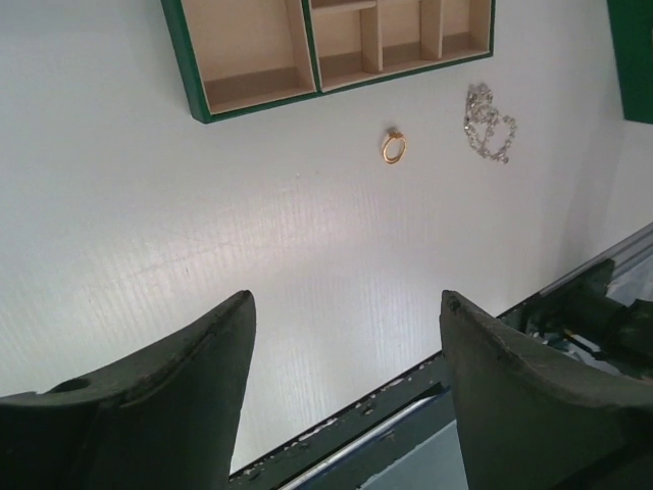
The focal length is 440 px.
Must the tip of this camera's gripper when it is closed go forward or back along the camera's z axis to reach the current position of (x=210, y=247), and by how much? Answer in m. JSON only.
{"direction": "forward", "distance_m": 0.127}

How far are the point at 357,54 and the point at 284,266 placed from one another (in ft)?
0.488

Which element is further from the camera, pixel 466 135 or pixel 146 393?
pixel 466 135

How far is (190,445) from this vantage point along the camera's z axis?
0.295 feet

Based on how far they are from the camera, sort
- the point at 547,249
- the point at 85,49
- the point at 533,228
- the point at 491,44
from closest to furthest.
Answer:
the point at 85,49 → the point at 491,44 → the point at 533,228 → the point at 547,249

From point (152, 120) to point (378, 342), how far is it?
26.6 centimetres

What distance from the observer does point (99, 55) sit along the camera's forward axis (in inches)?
8.27

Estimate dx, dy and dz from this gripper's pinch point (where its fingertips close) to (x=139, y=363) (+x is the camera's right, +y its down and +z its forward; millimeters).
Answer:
(-44, 5, -62)

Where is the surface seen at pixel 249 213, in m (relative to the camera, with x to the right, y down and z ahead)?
(-0.048, -0.020, 0.282)

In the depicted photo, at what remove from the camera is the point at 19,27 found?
7.57 inches

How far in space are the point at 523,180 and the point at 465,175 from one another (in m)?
0.090

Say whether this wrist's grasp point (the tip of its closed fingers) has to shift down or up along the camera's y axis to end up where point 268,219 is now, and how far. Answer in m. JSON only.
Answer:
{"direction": "up", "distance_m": 0.035}

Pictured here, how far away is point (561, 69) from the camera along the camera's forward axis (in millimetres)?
395

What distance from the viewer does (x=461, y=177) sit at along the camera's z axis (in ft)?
1.234

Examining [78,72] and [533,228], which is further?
[533,228]

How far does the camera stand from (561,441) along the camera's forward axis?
61 millimetres

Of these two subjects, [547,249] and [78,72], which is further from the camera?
[547,249]

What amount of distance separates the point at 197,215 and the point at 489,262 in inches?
12.24

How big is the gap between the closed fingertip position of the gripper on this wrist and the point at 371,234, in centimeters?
20.1

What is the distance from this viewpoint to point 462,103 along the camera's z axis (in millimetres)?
344

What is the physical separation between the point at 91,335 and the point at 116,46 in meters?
0.157

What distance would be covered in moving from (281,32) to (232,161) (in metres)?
0.078

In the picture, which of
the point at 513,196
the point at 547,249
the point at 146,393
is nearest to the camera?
the point at 146,393

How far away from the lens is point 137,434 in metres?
0.068

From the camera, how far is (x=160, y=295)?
272 mm

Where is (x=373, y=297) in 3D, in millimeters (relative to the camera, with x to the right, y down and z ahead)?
(41, 45, 374)

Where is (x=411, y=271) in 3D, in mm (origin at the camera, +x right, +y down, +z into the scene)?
(76, 23, 388)
